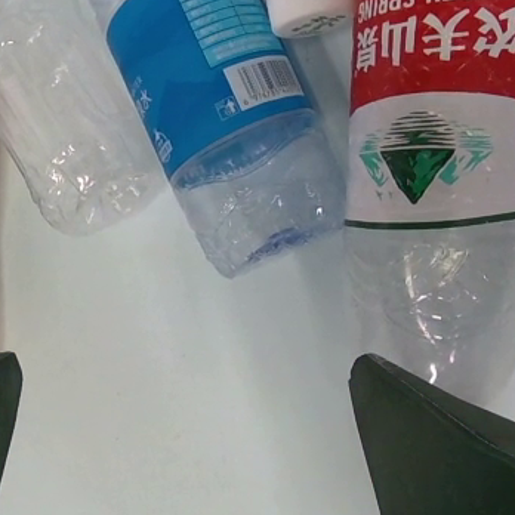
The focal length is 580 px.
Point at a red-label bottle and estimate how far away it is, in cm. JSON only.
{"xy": [449, 114], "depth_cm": 16.1}
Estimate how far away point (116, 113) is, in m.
0.278
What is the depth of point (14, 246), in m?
0.360
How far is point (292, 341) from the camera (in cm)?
27.1
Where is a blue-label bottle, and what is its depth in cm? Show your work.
Pixel: (210, 70)
Edges: (138, 111), (283, 47)
Span in pixels = sqrt((283 - 138)^2 + (111 - 47)^2) = 158 px
Real span: about 5.8 cm
Depth = focal length * real span / span in pixels = 580 * 5.8 / 158 = 21.3 cm
